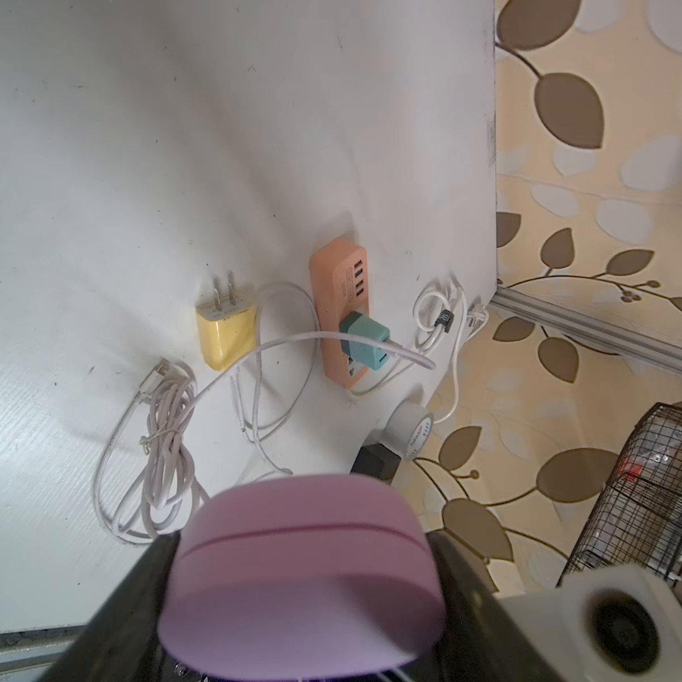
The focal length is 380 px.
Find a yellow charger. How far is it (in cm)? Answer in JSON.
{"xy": [226, 318], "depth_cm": 27.4}
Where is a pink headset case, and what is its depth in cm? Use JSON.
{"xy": [306, 586], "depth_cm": 6.8}
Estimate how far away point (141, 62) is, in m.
0.201
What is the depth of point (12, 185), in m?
0.182
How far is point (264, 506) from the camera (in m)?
0.078
